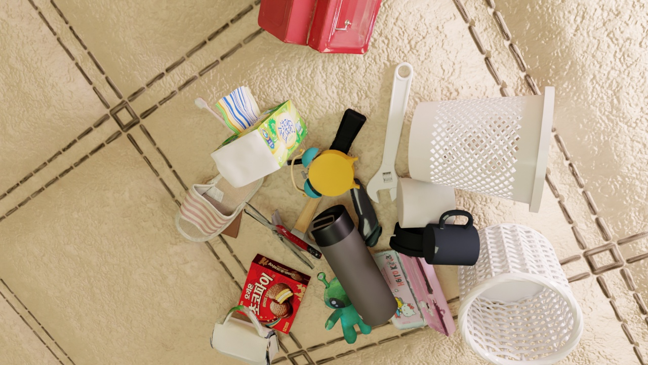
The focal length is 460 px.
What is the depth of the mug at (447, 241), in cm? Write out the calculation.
Edges: (422, 239), (479, 239)
True size across the line of sight ≈ 9.9 cm
Size in pixels = 479 − 422 = 57 px
Depth = focal length × true size / size in pixels = 460 × 9.9 / 57 = 79.9 cm
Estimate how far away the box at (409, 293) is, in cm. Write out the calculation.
Edges: (374, 254), (455, 330)
True size across the line of sight ≈ 23.1 cm
Size in pixels = √((455 − 374)² + (330 − 254)²) = 111 px
Depth = focal length × true size / size in pixels = 460 × 23.1 / 111 = 95.7 cm
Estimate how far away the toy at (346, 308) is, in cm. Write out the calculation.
Edges: (320, 272), (365, 334)
True size across the line of sight ≈ 16.6 cm
Size in pixels = √((365 − 320)² + (334 − 272)²) = 77 px
Depth = focal length × true size / size in pixels = 460 × 16.6 / 77 = 99.2 cm
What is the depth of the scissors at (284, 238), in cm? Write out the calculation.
Edges: (246, 204), (320, 259)
True size across the line of sight ≈ 18.7 cm
Size in pixels = √((320 − 246)² + (259 − 204)²) = 92 px
Depth = focal length × true size / size in pixels = 460 × 18.7 / 92 = 93.5 cm
